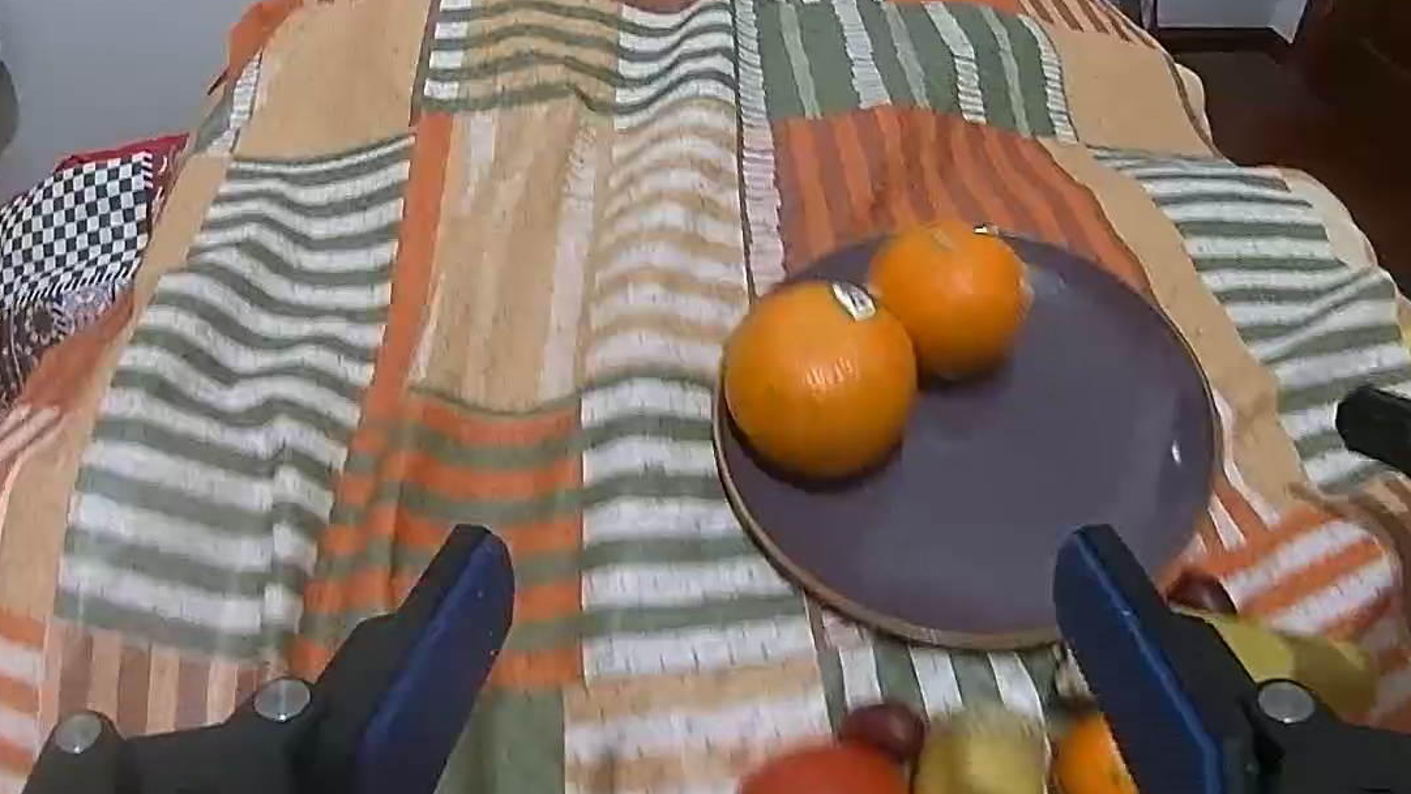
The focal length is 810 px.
[request] I need the large orange @ (x=817, y=378) at the dark plate @ (x=1099, y=425). Do I move it left or right in the picture?
[reply] right
[request] Based on the image, is the large orange @ (x=817, y=378) more than 5 inches across?
[reply] no
